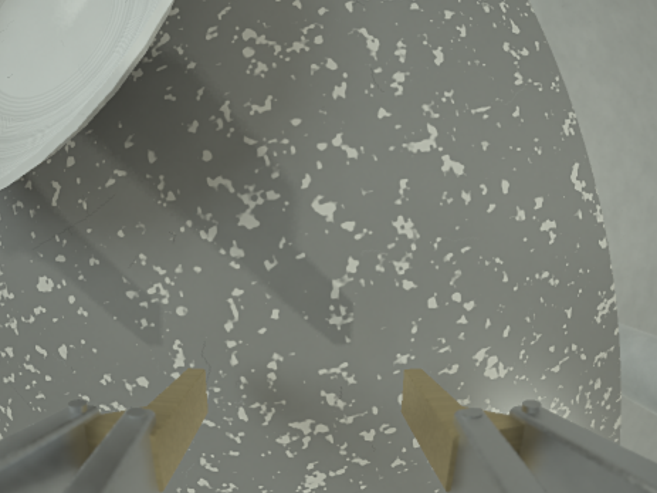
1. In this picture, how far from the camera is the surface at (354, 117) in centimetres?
13.0 centimeters
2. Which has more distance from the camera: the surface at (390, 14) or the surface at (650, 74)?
the surface at (650, 74)
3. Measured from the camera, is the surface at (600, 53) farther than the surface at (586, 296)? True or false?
true
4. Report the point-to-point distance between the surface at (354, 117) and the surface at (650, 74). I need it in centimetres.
148.9 centimeters
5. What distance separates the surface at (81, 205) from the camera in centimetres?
12.4 centimeters
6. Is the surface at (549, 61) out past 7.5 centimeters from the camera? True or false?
true
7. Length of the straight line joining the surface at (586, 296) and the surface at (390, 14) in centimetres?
13.6 centimeters
